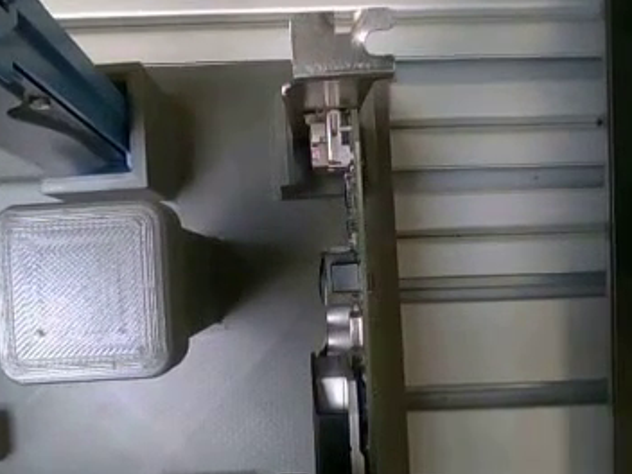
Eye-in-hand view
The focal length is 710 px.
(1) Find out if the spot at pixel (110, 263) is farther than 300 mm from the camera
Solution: nope
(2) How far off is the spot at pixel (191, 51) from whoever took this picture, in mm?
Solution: The depth is 259 mm.
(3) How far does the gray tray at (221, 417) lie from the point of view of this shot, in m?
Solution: Looks like 0.246 m.
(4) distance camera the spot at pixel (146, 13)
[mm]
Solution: Approximately 260 mm.
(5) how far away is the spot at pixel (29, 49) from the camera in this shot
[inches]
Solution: 5.6 in from the camera.
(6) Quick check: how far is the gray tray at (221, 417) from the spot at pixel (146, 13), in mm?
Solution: 147 mm or so.
